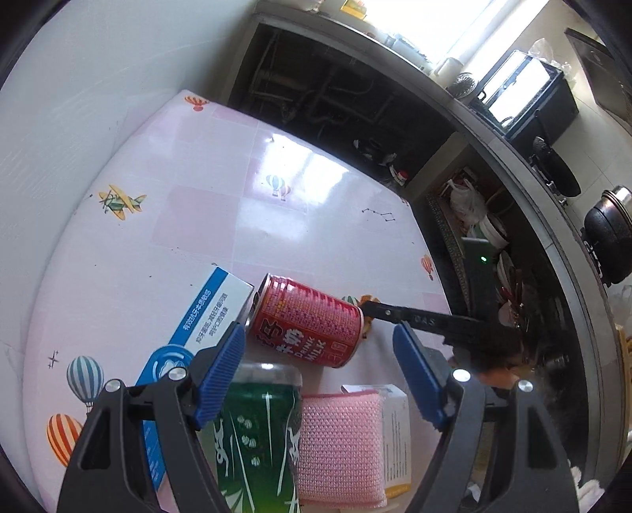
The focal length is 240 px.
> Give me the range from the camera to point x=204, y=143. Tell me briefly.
Its depth is about 0.315 m.
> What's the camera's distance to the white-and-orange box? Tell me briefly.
About 0.219 m.
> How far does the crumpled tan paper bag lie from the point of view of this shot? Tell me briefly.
I don't see the crumpled tan paper bag anywhere in the frame.
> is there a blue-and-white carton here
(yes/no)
Yes
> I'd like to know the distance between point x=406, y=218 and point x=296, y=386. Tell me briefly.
Around 0.414 m, point to point.
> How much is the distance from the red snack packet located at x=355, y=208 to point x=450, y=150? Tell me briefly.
I can't see the red snack packet here.
